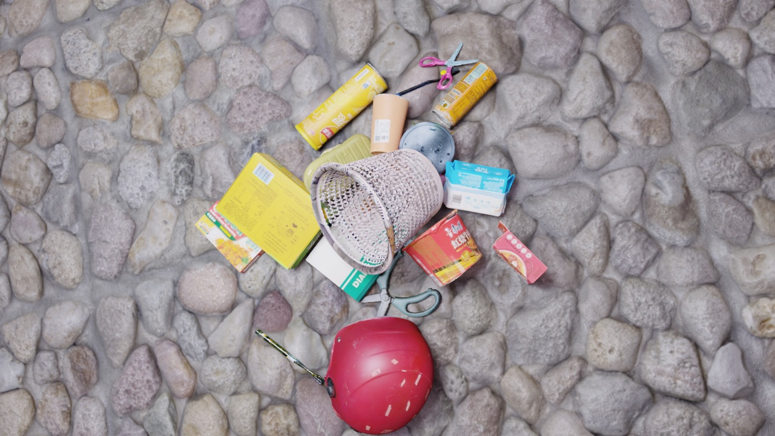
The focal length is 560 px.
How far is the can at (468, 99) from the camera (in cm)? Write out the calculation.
Edges: (490, 68), (438, 121)
Real size across the line of sight ≈ 15.9 cm
Apparent size = sqrt((490 - 438)^2 + (121 - 68)^2) = 74 px
Distance = focal length * real size / apparent size = 560 * 15.9 / 74 = 120.3 cm
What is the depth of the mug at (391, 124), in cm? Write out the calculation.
Edges: (390, 93), (386, 152)
Real size across the line of sight ≈ 12.6 cm
Apparent size = sqrt((390 - 386)^2 + (152 - 93)^2) = 59 px
Distance = focal length * real size / apparent size = 560 * 12.6 / 59 = 119.6 cm
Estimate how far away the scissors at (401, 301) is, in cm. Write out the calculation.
Edges: (379, 275), (427, 315)
Real size across the line of sight ≈ 13.0 cm
Apparent size = sqrt((427 - 379)^2 + (315 - 275)^2) = 62 px
Distance = focal length * real size / apparent size = 560 * 13.0 / 62 = 117.4 cm
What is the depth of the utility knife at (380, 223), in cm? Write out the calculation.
Edges: (349, 188), (415, 233)
Real size across the line of sight ≈ 17.3 cm
Apparent size = sqrt((415 - 349)^2 + (233 - 188)^2) = 80 px
Distance = focal length * real size / apparent size = 560 * 17.3 / 80 = 121.1 cm
